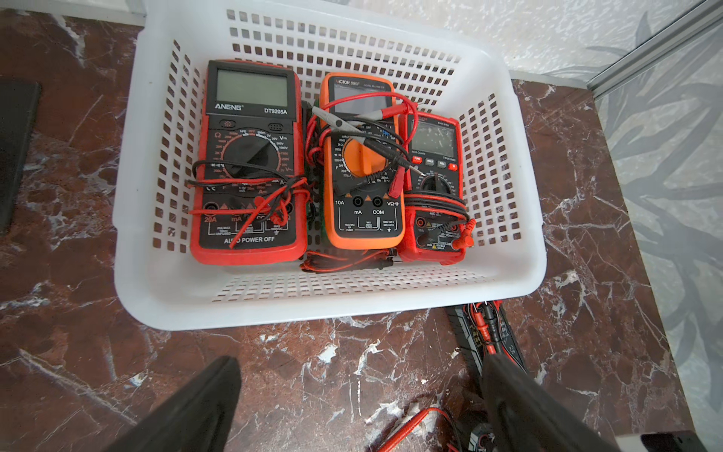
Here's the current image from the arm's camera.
From the fingertips, the distance to the white perforated basket at (x=313, y=308) comes to 92 millimetres.
